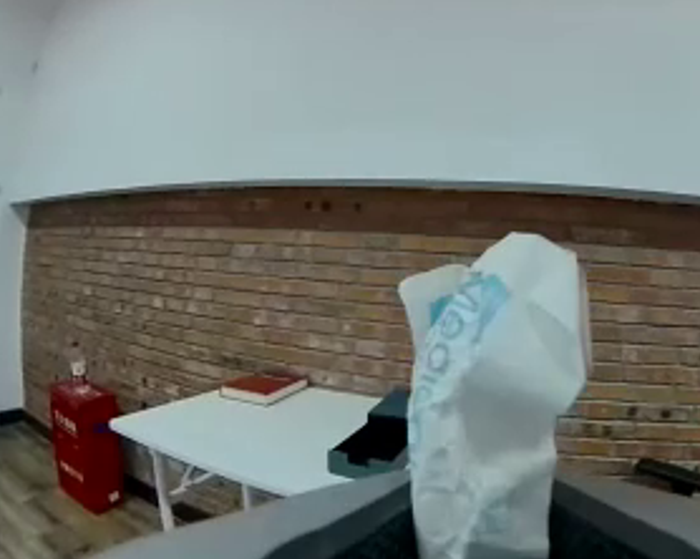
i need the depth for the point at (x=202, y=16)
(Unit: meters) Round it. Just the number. 1.52
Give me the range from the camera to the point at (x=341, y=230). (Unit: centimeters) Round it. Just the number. 131
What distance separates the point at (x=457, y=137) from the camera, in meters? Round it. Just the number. 1.00
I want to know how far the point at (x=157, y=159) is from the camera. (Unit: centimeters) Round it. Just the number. 154
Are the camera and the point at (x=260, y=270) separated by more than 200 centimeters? no
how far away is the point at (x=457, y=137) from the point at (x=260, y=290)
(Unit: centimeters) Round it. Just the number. 88
